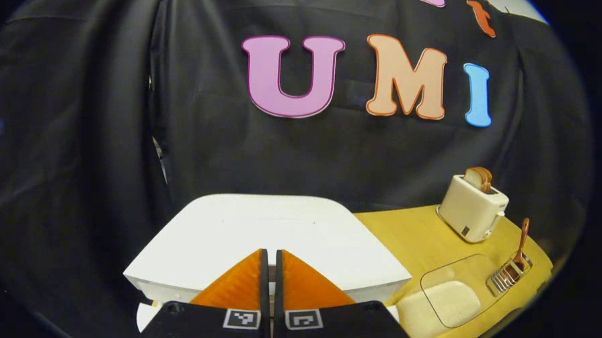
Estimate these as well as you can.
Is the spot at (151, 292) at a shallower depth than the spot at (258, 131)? yes
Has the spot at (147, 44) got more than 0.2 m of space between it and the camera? yes
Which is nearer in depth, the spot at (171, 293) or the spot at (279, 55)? the spot at (171, 293)
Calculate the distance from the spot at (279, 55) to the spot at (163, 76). 0.343 m
